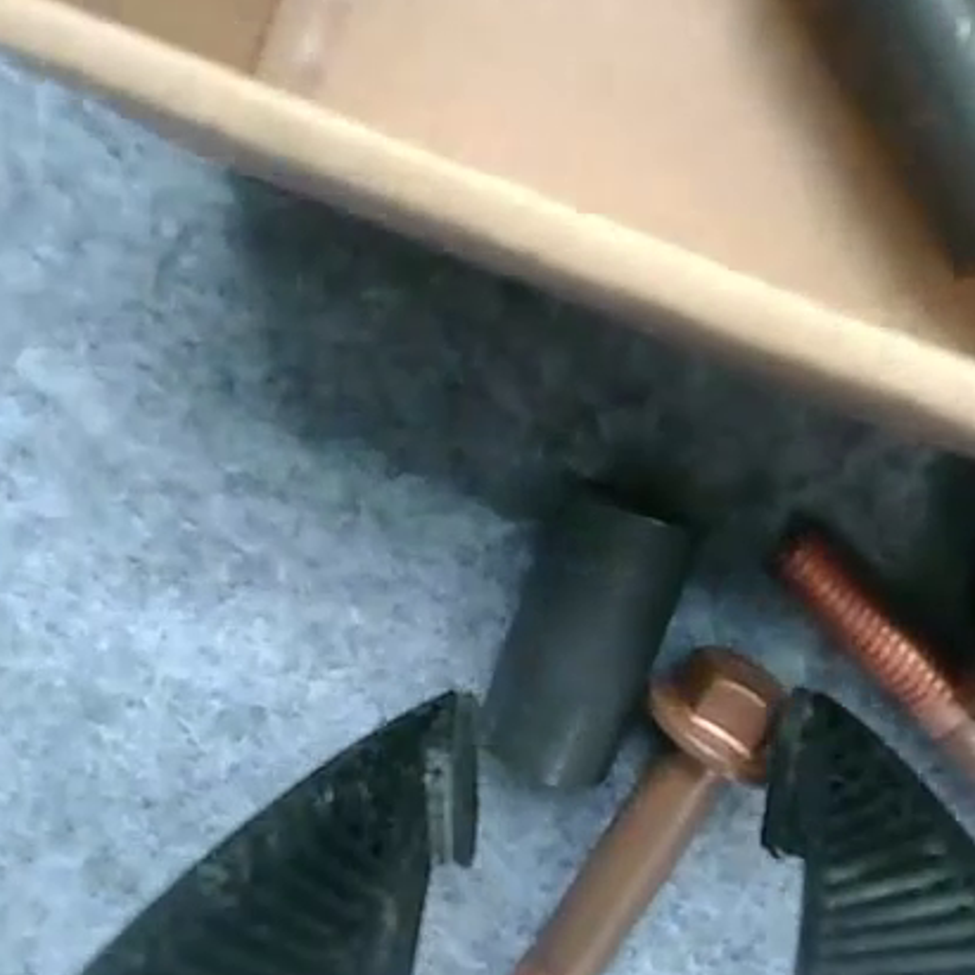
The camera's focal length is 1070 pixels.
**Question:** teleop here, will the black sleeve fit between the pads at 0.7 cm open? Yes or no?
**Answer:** no

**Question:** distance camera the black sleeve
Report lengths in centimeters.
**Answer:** 12.4

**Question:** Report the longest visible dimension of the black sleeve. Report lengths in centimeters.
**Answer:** 3.9

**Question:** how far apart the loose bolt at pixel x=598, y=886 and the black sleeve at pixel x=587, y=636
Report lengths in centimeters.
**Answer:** 3.3

